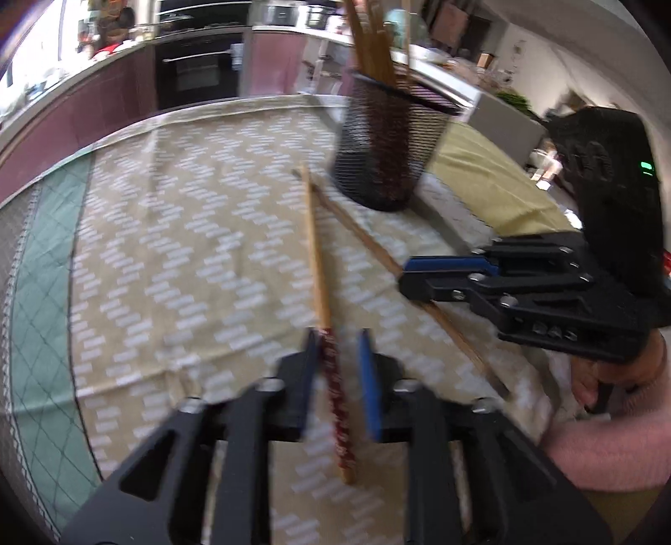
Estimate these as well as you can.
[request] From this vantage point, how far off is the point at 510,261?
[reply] 5.3 in.
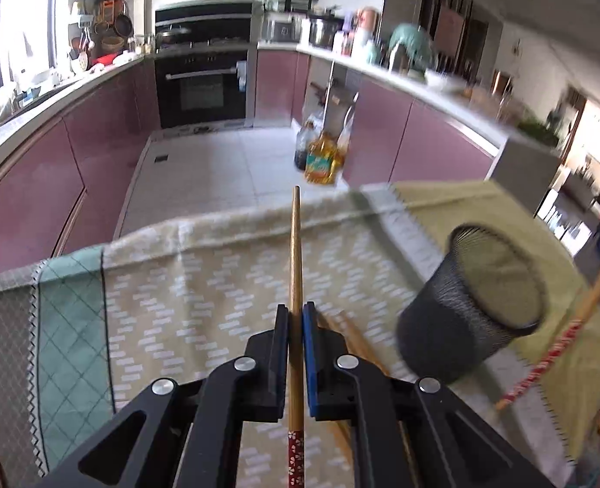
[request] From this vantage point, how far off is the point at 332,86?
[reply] 57.1 in.
